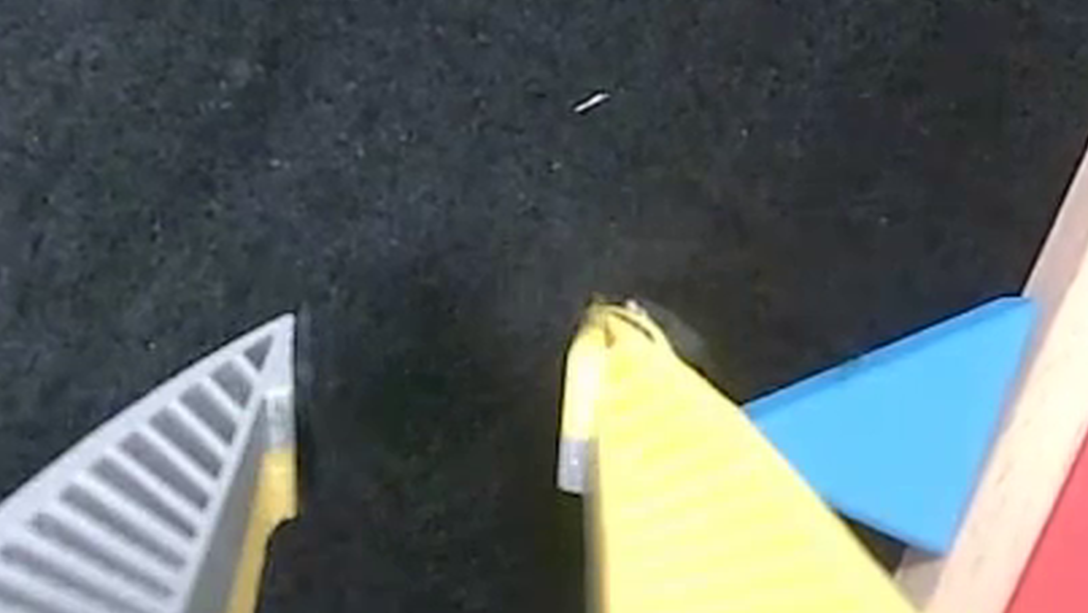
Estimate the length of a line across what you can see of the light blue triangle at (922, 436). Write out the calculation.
Physical span ≈ 2.3 cm
Opposite edges: (885, 347), (958, 522)
Span in pixels = √((958 − 885)² + (522 − 347)²) = 190 px
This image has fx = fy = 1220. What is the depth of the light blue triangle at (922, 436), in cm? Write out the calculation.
Distance = focal length × physical span ÷ span in pixels = 1220 × 2.3 ÷ 190 = 14.8 cm
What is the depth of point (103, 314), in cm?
14.5
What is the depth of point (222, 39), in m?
0.148
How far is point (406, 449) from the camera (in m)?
0.148
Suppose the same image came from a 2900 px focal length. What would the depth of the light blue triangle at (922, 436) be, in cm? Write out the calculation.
Distance = focal length × physical span ÷ span in pixels = 2900 × 2.3 ÷ 190 = 35.1 cm
